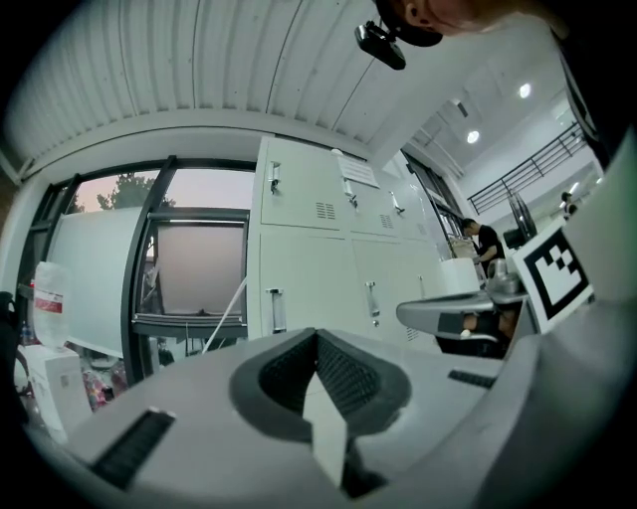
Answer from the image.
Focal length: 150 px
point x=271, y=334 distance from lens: 30.7 cm.
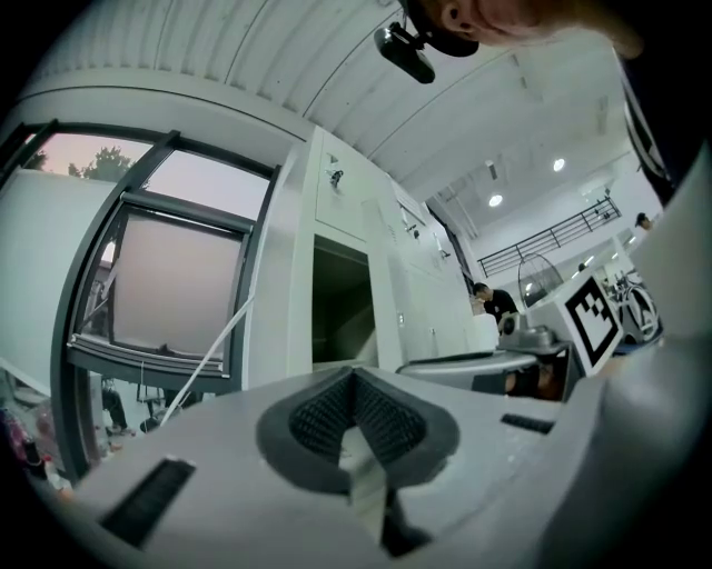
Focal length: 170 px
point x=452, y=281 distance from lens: 66.9 cm.
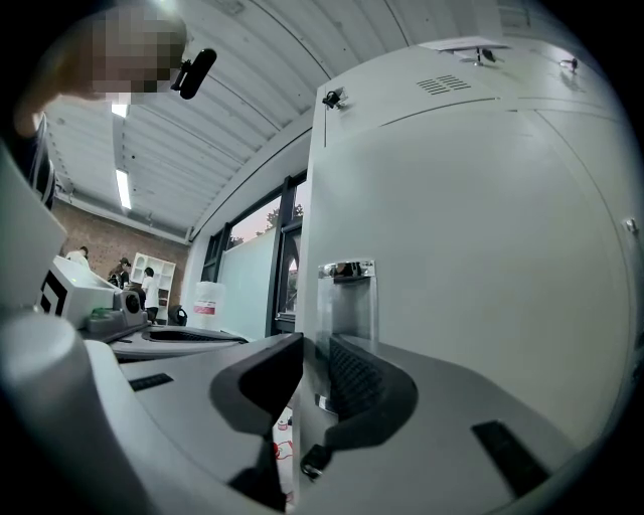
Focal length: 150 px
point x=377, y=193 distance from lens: 11.7 cm.
